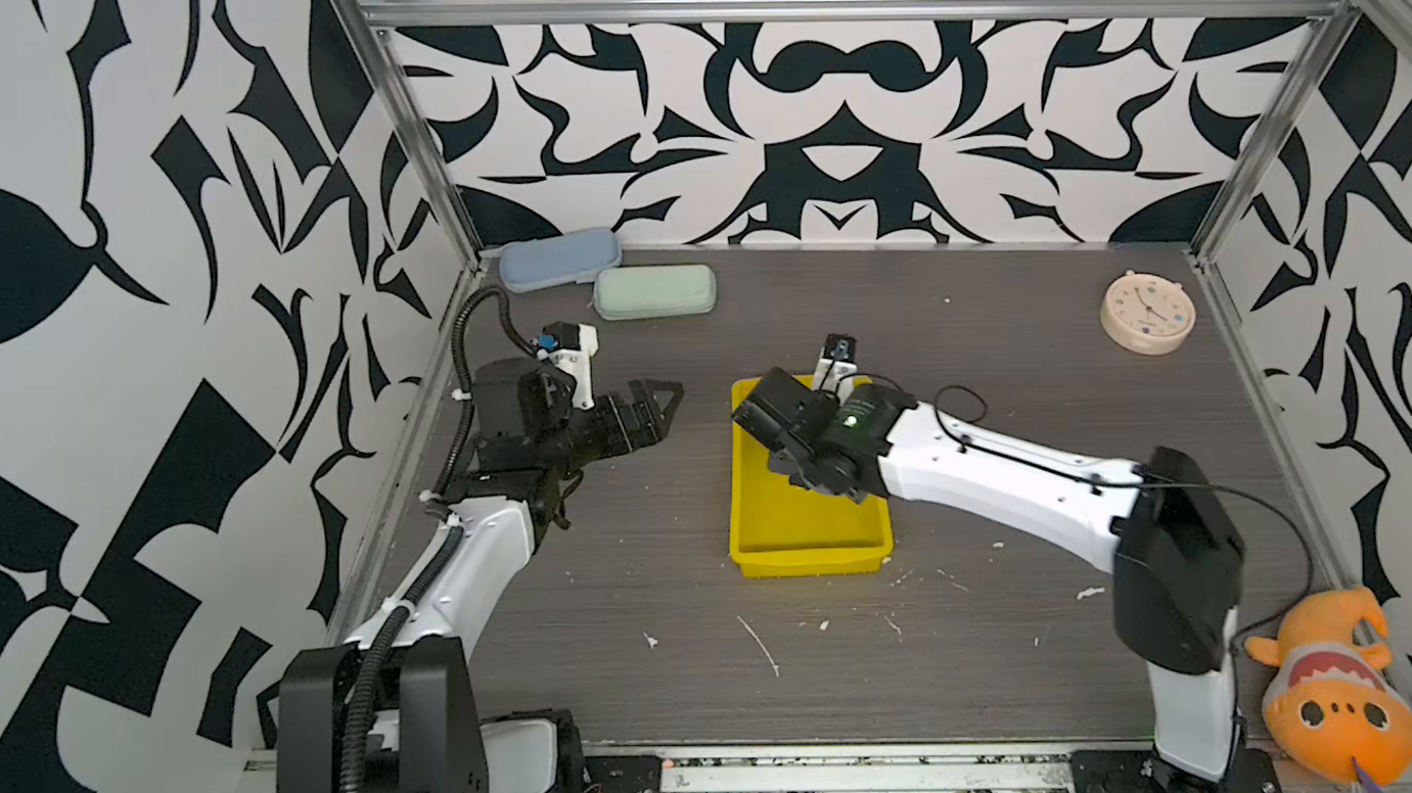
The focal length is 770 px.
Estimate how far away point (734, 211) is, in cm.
123.5
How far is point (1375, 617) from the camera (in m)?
0.838
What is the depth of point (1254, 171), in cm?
113.6
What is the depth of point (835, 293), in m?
1.160
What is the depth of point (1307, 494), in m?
1.020
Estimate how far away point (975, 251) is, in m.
1.265
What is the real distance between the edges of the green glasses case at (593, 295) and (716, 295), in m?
0.182
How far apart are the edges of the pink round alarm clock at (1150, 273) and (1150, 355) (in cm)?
13.4
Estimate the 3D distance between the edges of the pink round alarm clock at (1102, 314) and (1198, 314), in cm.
14.0
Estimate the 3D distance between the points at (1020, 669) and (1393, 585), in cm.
45.4
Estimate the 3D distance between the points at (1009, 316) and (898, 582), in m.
0.443
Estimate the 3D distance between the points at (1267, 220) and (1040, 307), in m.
0.351
